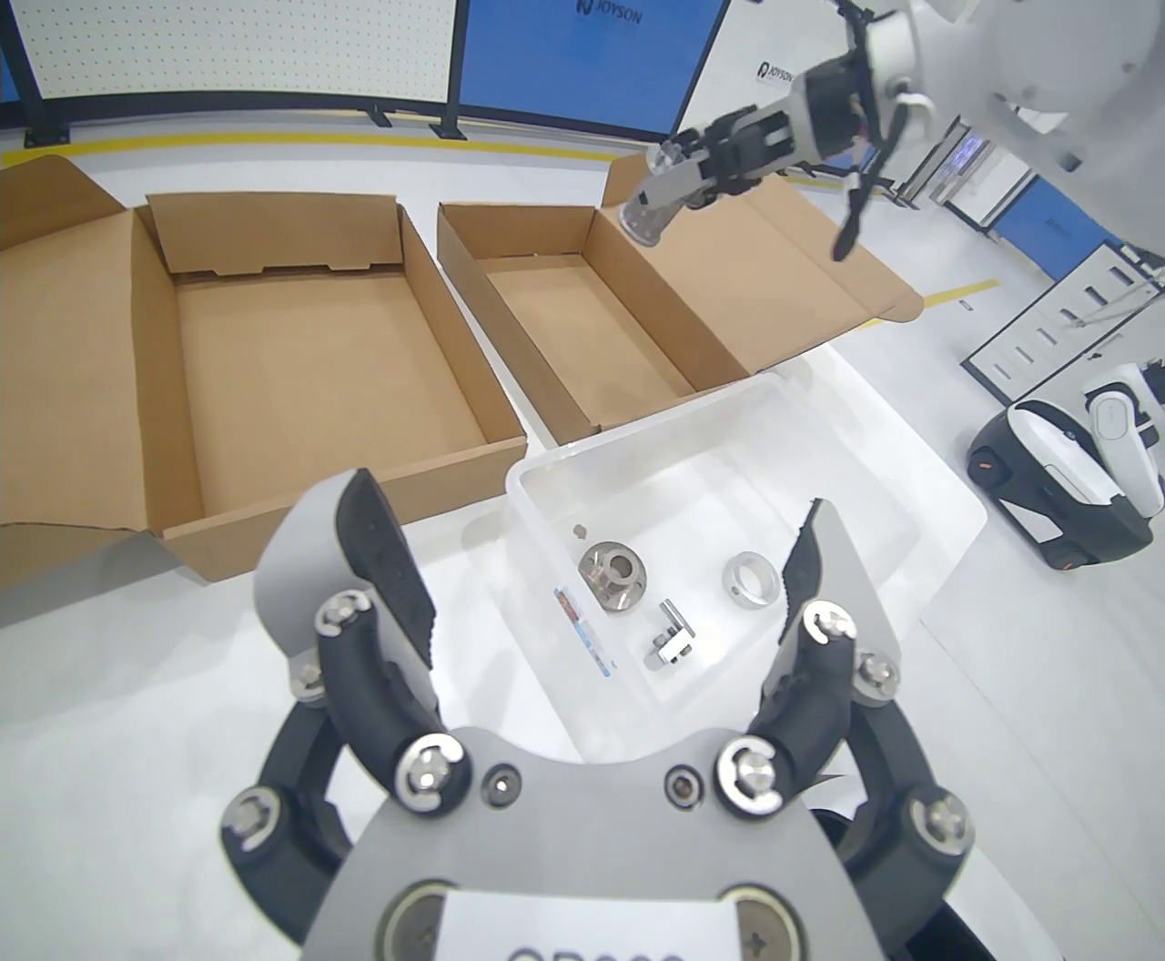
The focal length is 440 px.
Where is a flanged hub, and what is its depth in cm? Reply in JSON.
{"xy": [612, 573], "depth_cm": 35.1}
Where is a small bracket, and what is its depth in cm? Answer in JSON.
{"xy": [669, 637], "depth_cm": 33.7}
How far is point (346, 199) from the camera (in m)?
0.385
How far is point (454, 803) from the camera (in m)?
0.058
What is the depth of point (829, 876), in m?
0.050
